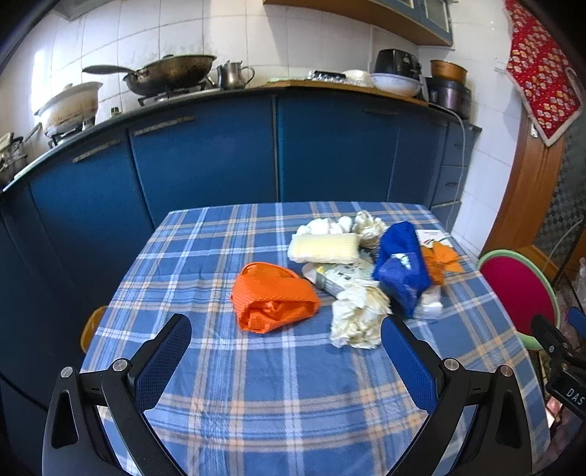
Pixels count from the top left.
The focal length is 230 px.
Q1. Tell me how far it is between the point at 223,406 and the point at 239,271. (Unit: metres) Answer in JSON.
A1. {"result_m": 0.177}

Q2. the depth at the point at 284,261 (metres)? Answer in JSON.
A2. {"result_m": 0.311}

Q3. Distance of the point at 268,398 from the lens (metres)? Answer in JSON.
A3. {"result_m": 0.167}

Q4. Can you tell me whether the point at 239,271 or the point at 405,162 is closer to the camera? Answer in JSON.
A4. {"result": "point at 239,271"}

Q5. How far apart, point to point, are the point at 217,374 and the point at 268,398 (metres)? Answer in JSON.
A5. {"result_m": 0.054}

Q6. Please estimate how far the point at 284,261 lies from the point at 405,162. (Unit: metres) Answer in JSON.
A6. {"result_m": 0.771}

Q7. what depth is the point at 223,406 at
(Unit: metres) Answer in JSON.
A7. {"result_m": 0.159}

